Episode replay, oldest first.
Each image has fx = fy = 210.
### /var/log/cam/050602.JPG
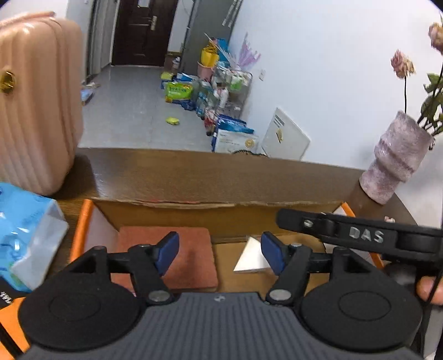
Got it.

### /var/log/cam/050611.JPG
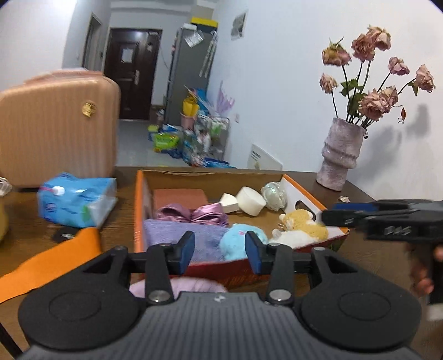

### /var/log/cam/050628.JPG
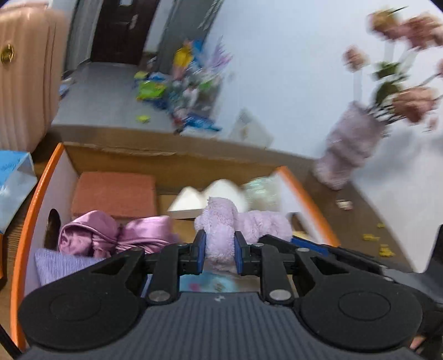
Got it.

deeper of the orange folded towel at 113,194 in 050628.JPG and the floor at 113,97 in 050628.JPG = The floor.
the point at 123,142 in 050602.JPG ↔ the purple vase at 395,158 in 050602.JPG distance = 179 cm.
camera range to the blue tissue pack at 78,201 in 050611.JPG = 28 cm.
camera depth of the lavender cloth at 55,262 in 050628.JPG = 11 cm.
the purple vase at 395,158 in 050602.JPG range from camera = 36 cm.
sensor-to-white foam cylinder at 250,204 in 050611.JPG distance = 40 cm.
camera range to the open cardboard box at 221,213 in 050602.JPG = 22 cm.
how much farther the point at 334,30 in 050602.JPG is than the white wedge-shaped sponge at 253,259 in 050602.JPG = 52 cm.
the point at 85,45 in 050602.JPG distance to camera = 194 cm.
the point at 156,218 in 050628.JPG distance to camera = 19 cm.
